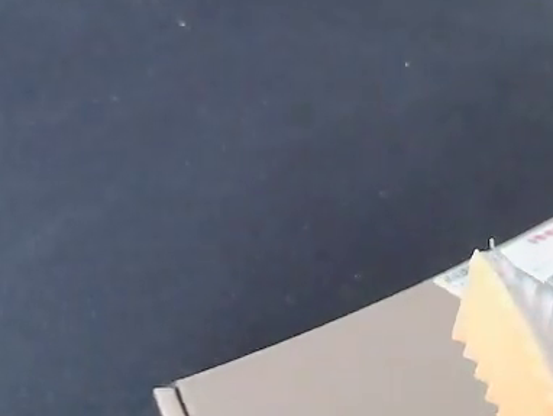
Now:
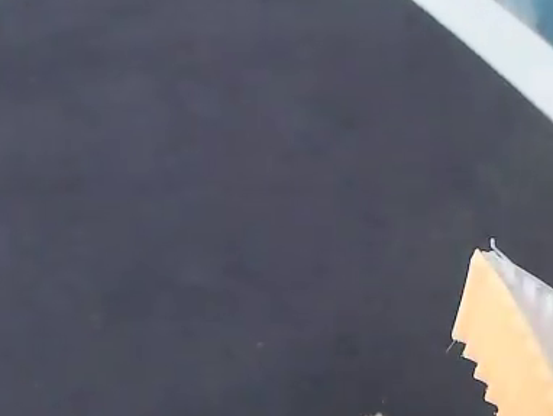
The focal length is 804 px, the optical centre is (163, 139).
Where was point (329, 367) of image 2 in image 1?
[493, 110]
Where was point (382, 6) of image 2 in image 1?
out of view
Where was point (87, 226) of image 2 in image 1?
out of view
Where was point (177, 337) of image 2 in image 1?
[296, 49]
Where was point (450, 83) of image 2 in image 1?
out of view
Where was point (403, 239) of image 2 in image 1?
out of view
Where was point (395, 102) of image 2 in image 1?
out of view
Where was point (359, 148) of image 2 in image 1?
out of view
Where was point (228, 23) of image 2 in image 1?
out of view
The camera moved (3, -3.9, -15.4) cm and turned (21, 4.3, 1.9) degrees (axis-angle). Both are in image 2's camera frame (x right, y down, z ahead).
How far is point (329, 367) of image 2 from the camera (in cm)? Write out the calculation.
In image 1: (493, 110)
Lens distortion: too large to triangulate
Depth ≈ 53.9 cm
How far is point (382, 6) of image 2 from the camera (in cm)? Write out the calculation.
In image 1: out of view, so can't triangulate
Depth ≈ 90.2 cm
